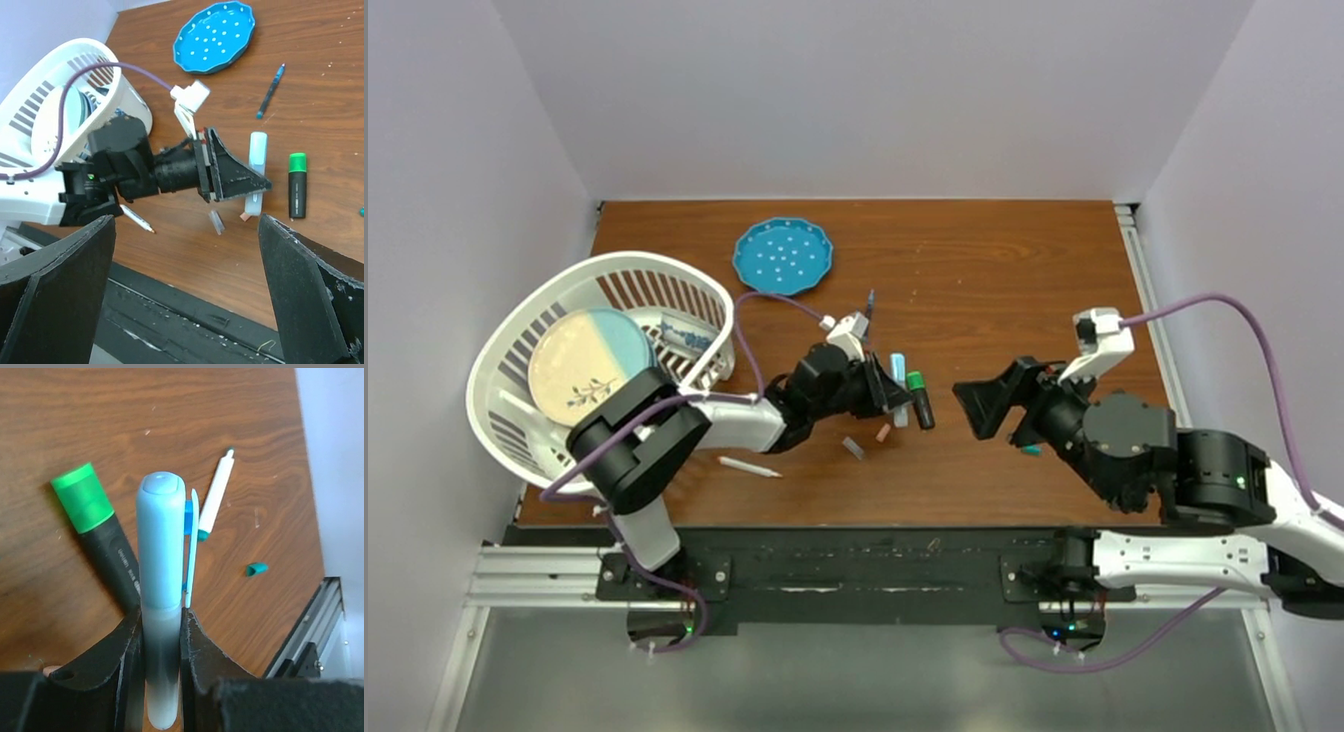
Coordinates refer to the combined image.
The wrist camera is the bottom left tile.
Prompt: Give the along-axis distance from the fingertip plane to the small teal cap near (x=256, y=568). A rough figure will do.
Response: 6 inches

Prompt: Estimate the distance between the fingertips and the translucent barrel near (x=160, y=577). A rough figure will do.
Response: 2 inches

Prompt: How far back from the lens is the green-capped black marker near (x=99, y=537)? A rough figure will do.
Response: 7 inches

